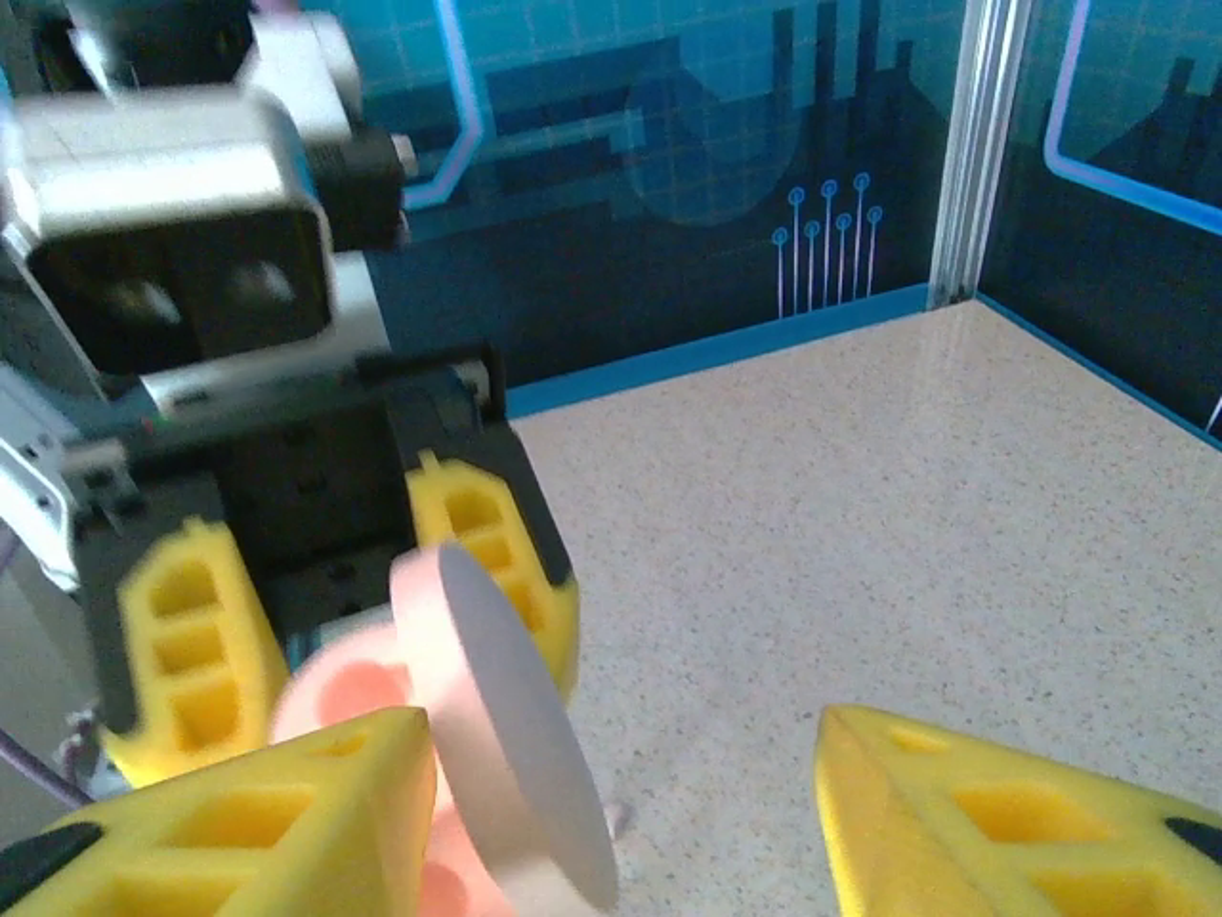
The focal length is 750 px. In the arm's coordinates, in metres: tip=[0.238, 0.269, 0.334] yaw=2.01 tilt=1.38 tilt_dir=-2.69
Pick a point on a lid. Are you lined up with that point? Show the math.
Lid: at (508, 744)
Going straight down, the gripper lands: below the picture
Gap right in the picture ≈ -0.015 m
Gap up in the picture ≈ 0.001 m
Picture right, in the arm's axes = (cos(yaw), sin(yaw)) = (cos(2.01), sin(2.01)) = (-0.425, 0.905)
Picture up, in the arm's axes = (-sin(yaw), cos(yaw)) = (-0.905, -0.425)
Move = gap right × picture right + gap up × picture up = -0.015 × (-0.425, 0.905) + 0.001 × (-0.905, -0.425) = (0.005, -0.014) m
Target = tip + move = (0.238, 0.269) + (0.005, -0.014) = (0.243, 0.255) m
Length of the move = √(0.005² + (-0.014)²) = 0.015 m
Lined up (within 0.02 m)? 0.015 < 0.02, so yes
